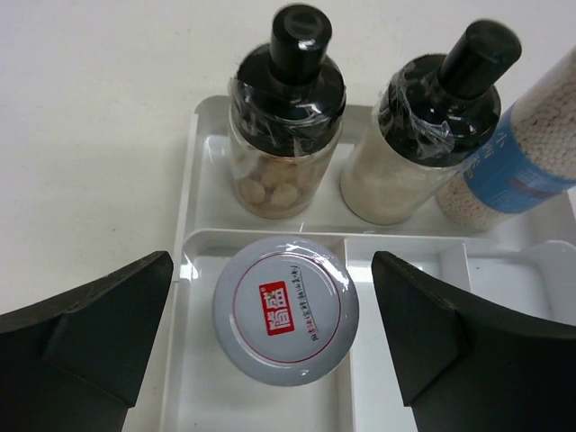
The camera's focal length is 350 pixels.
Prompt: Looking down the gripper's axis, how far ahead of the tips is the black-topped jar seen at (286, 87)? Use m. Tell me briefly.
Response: 0.068 meters from the fingertips.

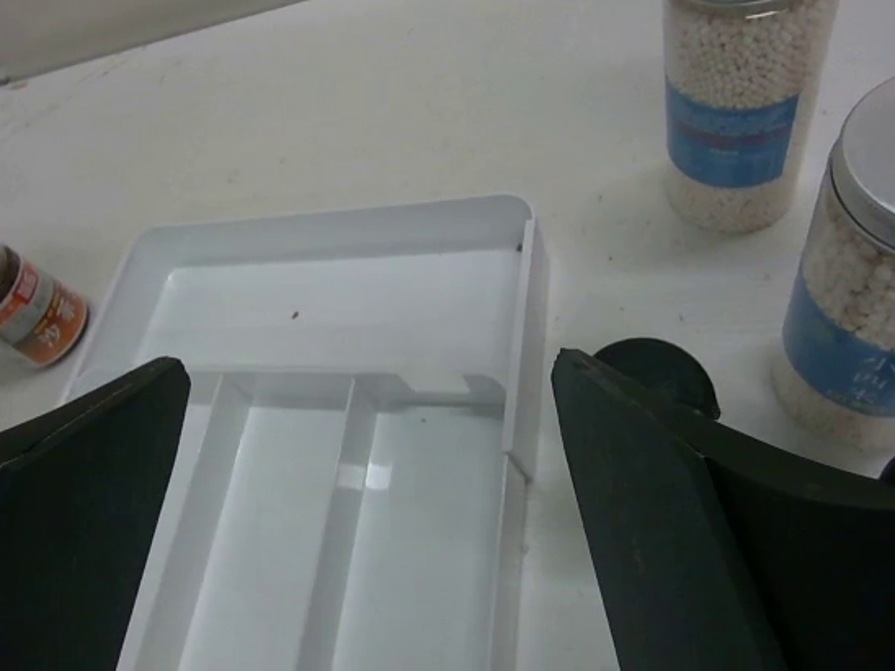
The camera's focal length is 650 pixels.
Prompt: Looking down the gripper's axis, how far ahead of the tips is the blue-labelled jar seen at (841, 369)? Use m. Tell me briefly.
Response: 0.032 meters from the fingertips.

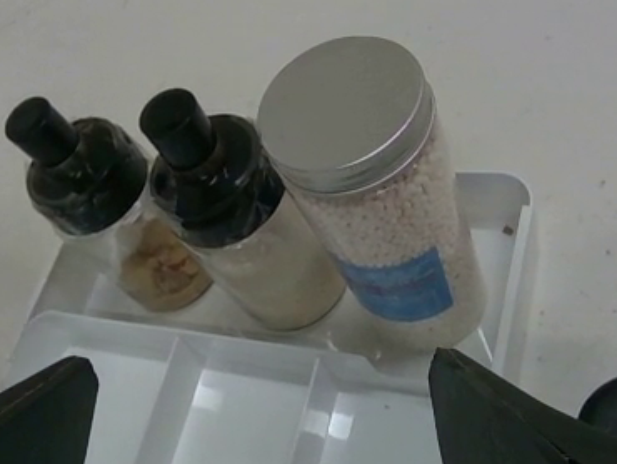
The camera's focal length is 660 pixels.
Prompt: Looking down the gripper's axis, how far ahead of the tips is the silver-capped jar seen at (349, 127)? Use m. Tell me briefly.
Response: 0.088 meters from the fingertips.

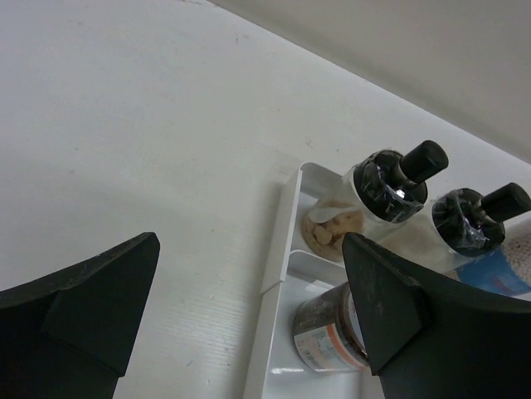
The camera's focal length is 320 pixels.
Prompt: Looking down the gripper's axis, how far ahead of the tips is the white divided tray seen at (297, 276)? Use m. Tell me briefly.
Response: 0.056 meters from the fingertips.

